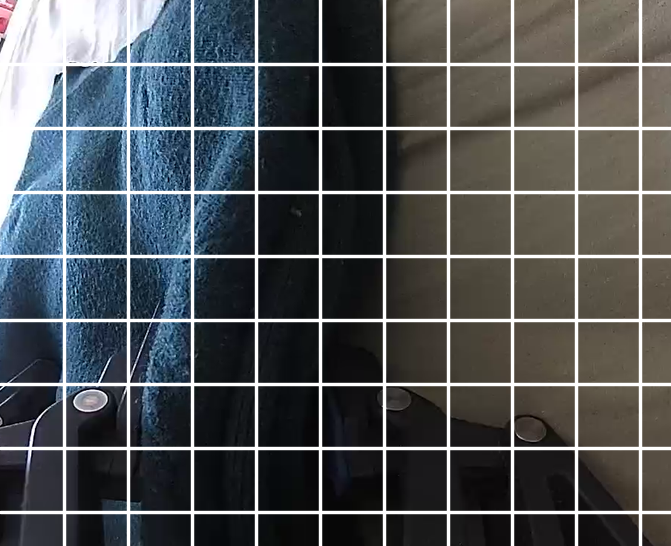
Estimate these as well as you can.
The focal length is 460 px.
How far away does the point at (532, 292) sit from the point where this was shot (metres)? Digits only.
0.087
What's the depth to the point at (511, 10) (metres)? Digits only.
0.091
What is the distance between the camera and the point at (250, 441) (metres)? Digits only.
0.093
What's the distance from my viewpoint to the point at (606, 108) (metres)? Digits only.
0.077
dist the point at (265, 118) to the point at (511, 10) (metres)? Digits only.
0.066
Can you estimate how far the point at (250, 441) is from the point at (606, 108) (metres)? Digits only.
0.100
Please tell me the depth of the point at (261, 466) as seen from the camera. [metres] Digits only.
0.093
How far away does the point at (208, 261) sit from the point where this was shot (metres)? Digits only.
0.095
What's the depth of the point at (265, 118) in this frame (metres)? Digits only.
0.099
